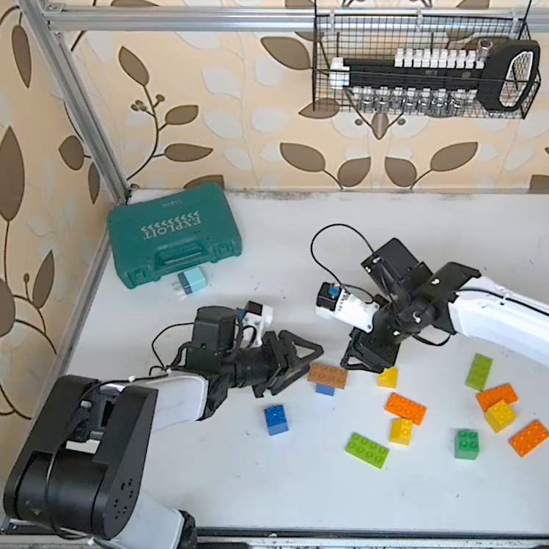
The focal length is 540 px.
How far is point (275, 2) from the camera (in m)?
0.93
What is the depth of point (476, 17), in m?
0.92
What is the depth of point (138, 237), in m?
1.09
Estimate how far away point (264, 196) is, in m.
1.22
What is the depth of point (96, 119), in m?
1.11
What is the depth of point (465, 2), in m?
0.93
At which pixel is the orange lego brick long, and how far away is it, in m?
(398, 404), 0.906 m
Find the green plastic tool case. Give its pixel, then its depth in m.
(160, 237), 1.087 m
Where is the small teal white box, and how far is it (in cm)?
(193, 280), 105.4 cm
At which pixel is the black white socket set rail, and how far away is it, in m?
(503, 75), 0.850 m
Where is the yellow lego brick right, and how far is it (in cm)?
(500, 416), 86.2 cm
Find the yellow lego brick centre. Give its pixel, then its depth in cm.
(399, 433), 86.8 cm
